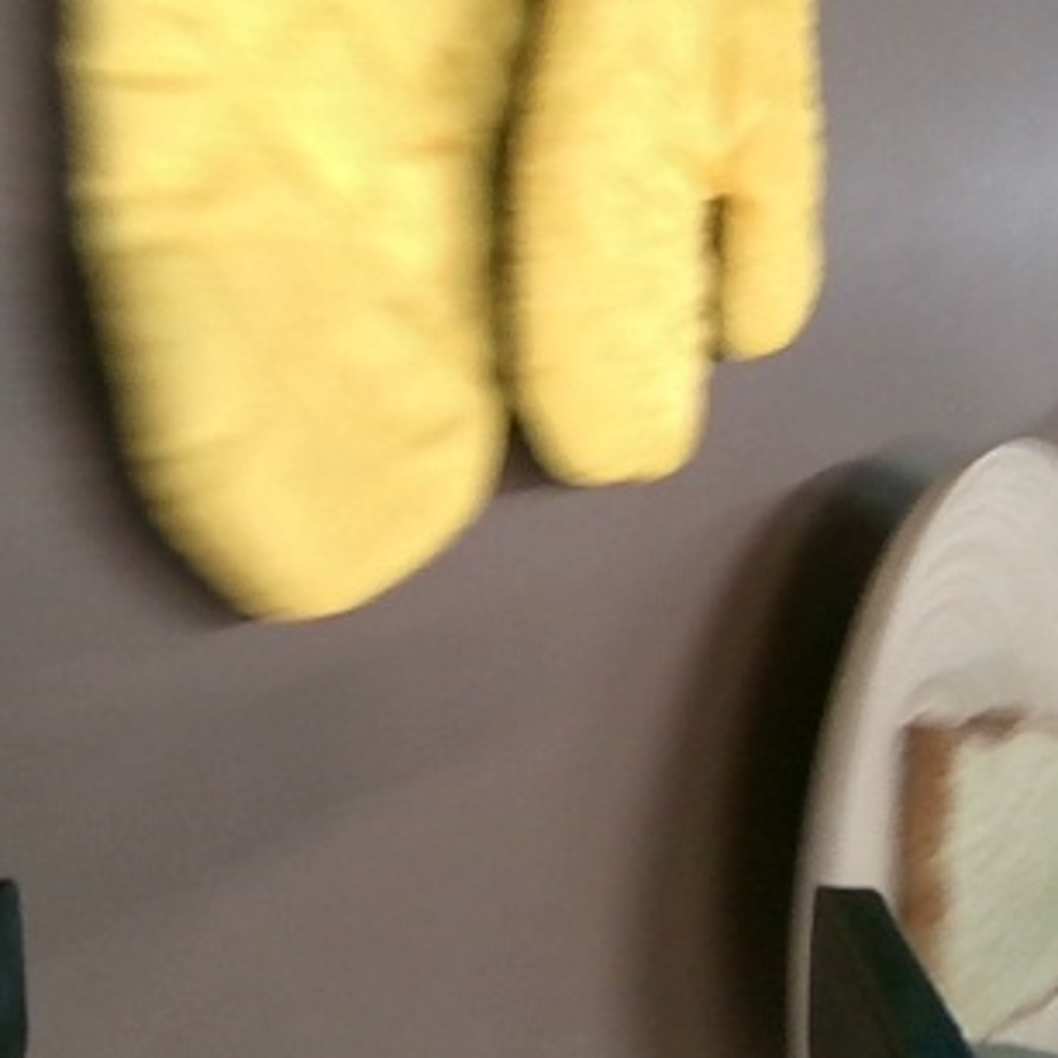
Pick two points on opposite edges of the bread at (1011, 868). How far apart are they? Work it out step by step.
Physical size ≈ 11.9 cm
Edges: (1011, 711), (1011, 1021)
Size in the image = 1021 − 711 = 310 px
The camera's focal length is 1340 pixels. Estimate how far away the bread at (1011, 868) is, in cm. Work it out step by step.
Distance = focal length × physical size / size in the image = 1340 × 11.9 / 310 = 51.4 cm
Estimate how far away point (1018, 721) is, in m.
0.497
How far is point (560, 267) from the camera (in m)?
0.285
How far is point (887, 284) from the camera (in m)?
0.481
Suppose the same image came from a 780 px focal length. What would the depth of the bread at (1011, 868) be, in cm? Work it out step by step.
Distance = focal length × physical size / size in the image = 780 × 11.9 / 310 = 29.9 cm
